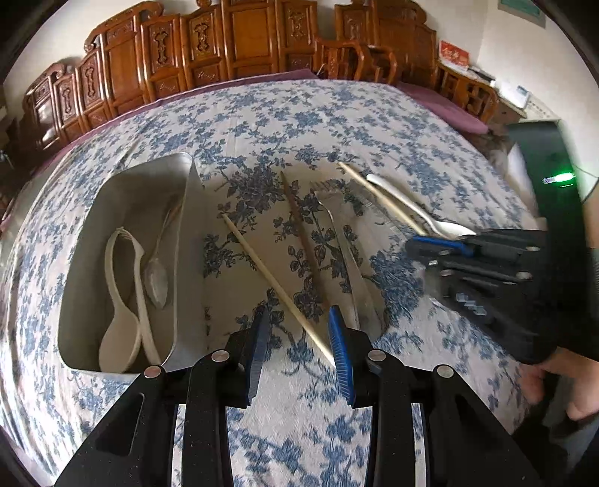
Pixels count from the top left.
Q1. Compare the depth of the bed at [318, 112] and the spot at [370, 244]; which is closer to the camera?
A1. the spot at [370, 244]

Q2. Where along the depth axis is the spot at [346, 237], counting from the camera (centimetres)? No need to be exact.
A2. 21 cm

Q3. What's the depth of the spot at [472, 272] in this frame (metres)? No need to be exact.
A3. 0.11 m

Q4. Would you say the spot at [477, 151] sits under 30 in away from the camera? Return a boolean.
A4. true

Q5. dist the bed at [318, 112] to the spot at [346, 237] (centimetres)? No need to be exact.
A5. 29 cm

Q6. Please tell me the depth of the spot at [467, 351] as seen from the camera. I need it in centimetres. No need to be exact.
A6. 15 cm

